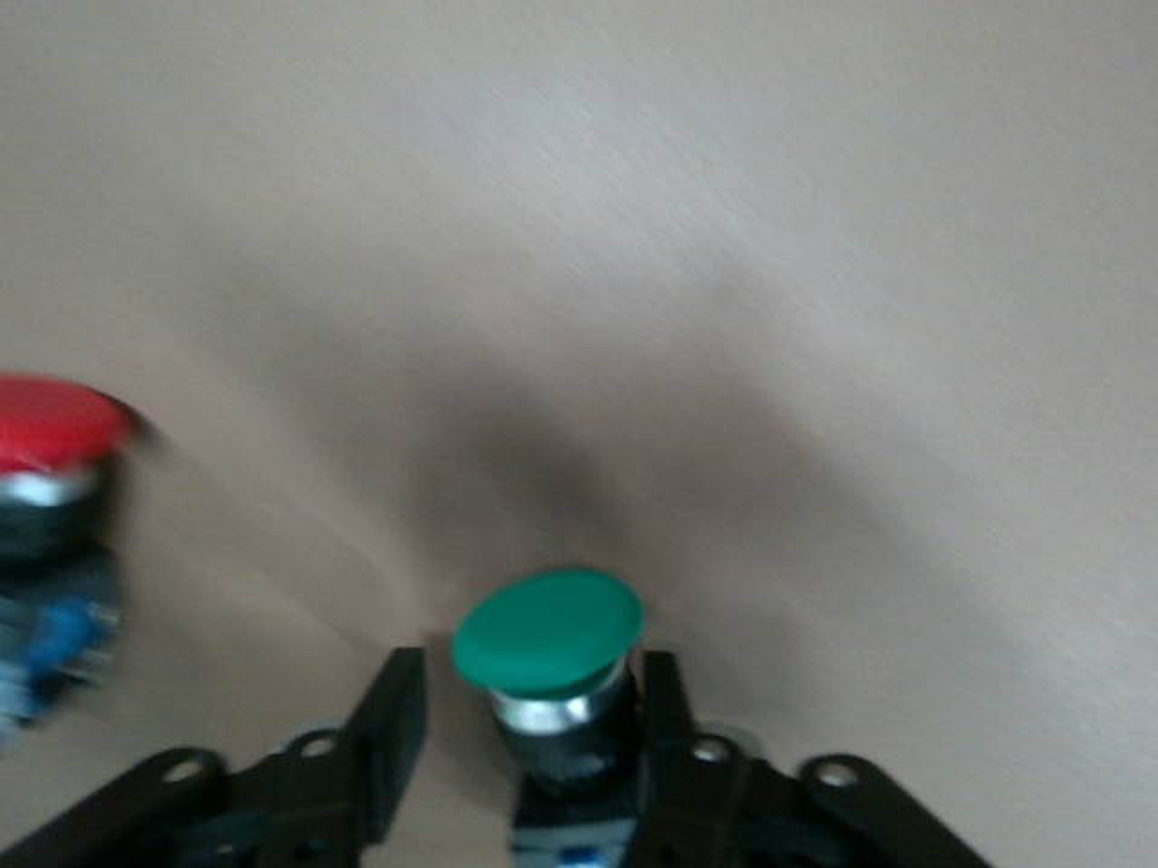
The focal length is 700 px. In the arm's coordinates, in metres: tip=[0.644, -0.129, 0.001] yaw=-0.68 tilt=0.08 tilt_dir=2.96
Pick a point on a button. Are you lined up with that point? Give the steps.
Button: at (547, 633)
Spot straight below the gripper: (537, 691)
Error right in the picture ~ 0.005 m
Error up in the picture ~ 0.024 m
Picture right, in the arm's axes = (cos(yaw), sin(yaw)) = (cos(-0.68), sin(-0.68)) = (0.778, -0.629)
Picture up, in the arm's axes = (-sin(yaw), cos(yaw)) = (0.629, 0.778)
Move = error right * picture right + error up * picture up = 0.005 * (0.778, -0.629) + 0.024 * (0.629, 0.778) = (0.019, 0.016) m
Goal = tip + move = (0.644, -0.129) + (0.019, 0.016) = (0.663, -0.113) m
Length of the move = sqrt(0.019**2 + 0.016**2) = 0.025 m
Lined up (within 0.02 m)? 0.025 >= 0.02, so no
